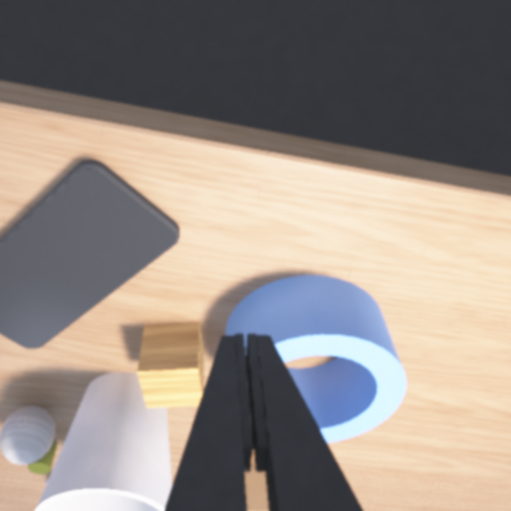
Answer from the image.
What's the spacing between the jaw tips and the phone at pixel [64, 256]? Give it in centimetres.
I'd put it at 19.4 cm.
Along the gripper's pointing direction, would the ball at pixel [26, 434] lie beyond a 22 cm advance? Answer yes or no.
no
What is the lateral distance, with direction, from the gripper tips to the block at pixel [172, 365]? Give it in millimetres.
33 mm to the left.
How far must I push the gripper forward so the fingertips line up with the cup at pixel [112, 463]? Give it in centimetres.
Approximately 7.9 cm.
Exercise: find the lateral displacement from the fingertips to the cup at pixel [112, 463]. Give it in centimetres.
Best guess: 7.0 cm to the left.
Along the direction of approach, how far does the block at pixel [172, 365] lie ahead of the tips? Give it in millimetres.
116 mm from the fingertips.
